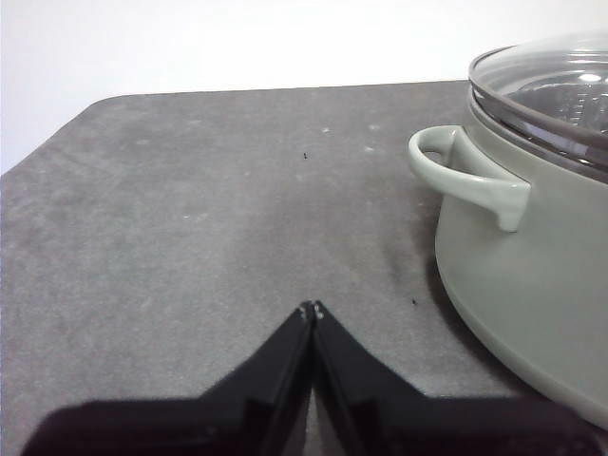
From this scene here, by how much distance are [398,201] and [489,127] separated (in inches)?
8.00

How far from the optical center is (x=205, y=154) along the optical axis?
0.52 m

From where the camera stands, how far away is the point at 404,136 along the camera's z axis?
1.766 feet

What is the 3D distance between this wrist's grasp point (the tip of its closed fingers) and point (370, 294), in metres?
0.18

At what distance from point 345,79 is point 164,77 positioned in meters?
0.30

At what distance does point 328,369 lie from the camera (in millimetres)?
91

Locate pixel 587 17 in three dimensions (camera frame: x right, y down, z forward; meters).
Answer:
(0.450, -0.344, 0.701)

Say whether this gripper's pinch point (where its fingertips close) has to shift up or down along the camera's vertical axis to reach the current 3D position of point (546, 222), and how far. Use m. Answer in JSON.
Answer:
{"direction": "up", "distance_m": 0.029}

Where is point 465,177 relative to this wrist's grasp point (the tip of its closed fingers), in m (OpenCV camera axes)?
(0.067, -0.049, 0.056)

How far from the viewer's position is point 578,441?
2.05 inches

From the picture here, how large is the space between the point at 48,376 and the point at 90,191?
0.24 m

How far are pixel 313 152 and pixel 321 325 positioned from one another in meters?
0.42

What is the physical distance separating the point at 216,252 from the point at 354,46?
1.631 ft

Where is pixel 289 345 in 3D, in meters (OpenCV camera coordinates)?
(-0.005, 0.027, 0.100)

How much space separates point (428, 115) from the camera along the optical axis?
0.60 meters

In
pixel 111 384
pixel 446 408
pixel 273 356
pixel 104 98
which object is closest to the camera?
pixel 446 408

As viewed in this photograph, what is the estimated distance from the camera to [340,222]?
1.254 ft

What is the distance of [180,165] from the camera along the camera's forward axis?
49.5 centimetres

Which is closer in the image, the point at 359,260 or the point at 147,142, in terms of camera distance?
the point at 359,260

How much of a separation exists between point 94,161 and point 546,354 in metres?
0.51

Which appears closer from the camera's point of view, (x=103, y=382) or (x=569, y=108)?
(x=103, y=382)

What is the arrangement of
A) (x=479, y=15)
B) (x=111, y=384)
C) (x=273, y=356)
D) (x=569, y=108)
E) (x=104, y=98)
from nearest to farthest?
(x=273, y=356), (x=111, y=384), (x=569, y=108), (x=479, y=15), (x=104, y=98)

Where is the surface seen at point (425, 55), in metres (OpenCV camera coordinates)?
(0.189, -0.287, 0.718)

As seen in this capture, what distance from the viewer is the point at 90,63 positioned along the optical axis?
2.345 ft

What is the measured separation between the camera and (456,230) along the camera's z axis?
0.24 metres

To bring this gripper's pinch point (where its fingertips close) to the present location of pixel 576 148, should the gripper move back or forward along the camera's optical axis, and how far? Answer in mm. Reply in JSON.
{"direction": "forward", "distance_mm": 32}

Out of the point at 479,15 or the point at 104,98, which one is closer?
the point at 479,15
